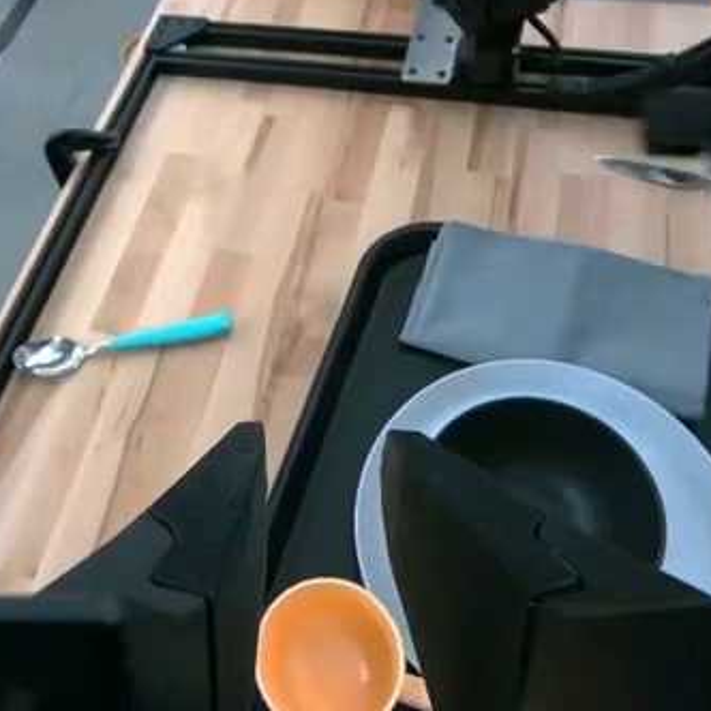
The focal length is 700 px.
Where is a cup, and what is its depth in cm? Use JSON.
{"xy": [328, 656], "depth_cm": 41.7}
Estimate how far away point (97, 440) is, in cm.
58.3
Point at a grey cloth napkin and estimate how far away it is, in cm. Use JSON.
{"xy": [519, 296], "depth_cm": 61.1}
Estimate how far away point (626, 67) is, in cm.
76.5
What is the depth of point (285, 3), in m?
0.928
